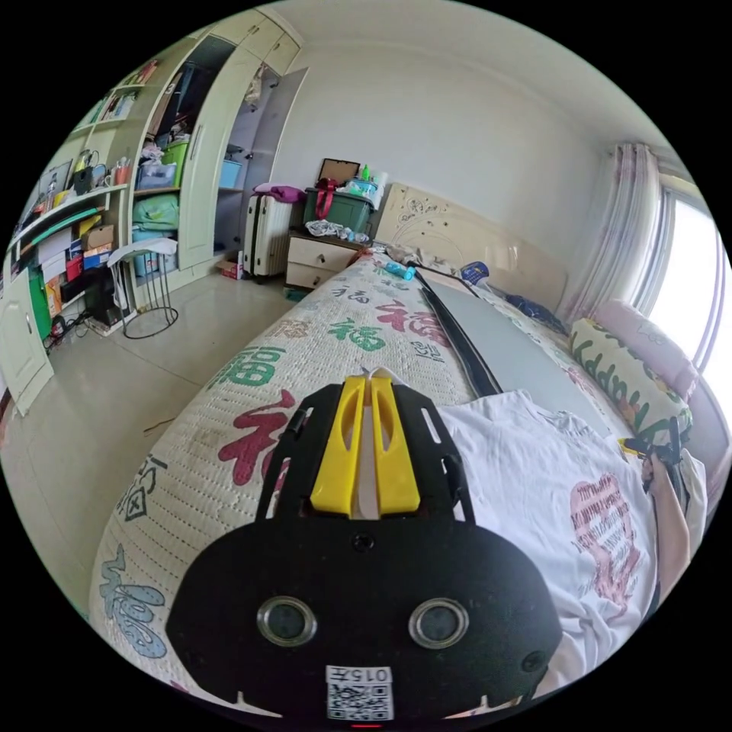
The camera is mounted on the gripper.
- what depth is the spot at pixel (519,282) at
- ~92.4 in
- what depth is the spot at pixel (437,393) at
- ~17.0 in
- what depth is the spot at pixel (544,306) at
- ~90.0 in
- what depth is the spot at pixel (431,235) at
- ~88.1 in
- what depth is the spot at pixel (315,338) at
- ~19.8 in
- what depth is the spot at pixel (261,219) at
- ~71.9 in
